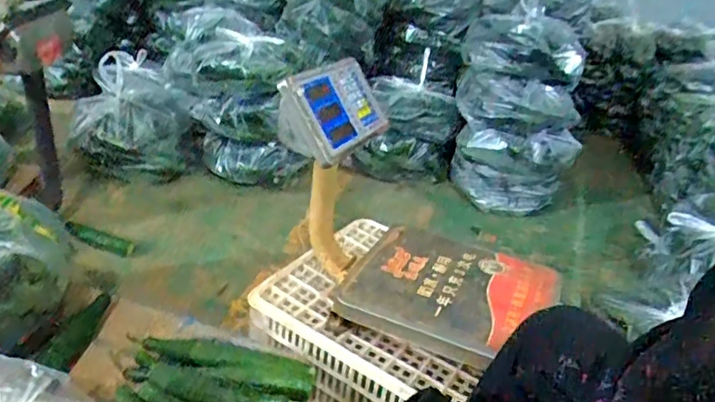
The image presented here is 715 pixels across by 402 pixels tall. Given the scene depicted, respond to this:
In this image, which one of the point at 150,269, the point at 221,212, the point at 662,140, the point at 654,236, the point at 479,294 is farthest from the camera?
the point at 662,140

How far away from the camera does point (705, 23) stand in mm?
2408

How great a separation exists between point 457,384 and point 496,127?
1.089 meters

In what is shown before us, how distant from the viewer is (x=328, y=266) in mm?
1007

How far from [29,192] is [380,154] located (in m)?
1.080

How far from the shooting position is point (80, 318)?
2.788ft

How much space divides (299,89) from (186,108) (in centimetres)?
135.0

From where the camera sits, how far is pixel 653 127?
205.6 centimetres

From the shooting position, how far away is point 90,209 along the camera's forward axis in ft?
5.235

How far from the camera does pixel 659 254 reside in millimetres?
1427

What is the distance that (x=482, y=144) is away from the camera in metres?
1.761

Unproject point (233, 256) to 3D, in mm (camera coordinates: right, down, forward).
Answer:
(-354, 159, 1521)

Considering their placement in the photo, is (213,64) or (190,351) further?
(213,64)

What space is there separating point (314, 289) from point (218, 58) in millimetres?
863

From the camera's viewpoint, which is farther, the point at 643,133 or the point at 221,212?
the point at 643,133

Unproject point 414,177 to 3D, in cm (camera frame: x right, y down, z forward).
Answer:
(21.2, -8.6, 198.2)

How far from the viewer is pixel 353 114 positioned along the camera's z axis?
92.1 cm

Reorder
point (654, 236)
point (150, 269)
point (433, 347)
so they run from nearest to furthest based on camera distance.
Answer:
point (433, 347)
point (150, 269)
point (654, 236)

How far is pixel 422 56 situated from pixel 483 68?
0.308 metres

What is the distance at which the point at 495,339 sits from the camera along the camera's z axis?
32.26 inches

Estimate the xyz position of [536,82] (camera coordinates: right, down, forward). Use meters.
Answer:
(0.581, -0.384, 1.732)

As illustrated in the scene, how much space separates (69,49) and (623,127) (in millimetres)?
2181

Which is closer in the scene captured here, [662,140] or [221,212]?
[221,212]
